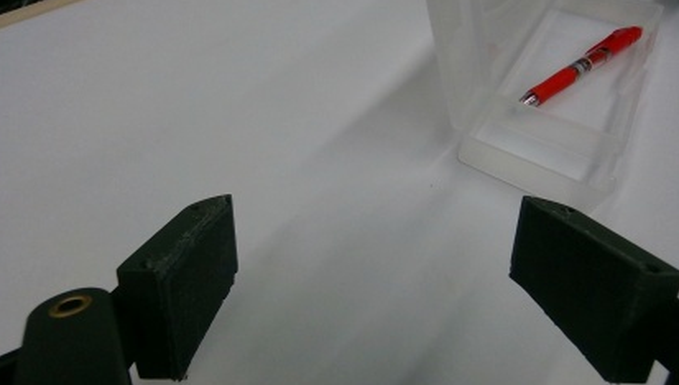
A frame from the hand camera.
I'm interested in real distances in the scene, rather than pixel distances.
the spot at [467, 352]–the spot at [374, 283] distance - 4.6 cm
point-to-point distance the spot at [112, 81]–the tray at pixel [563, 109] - 30.8 cm
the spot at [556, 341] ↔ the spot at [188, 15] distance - 34.9 cm
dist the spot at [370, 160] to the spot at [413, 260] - 6.5 cm
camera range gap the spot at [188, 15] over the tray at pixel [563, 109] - 8.6 cm
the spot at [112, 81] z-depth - 25.6 cm
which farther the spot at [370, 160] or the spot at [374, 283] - The spot at [370, 160]
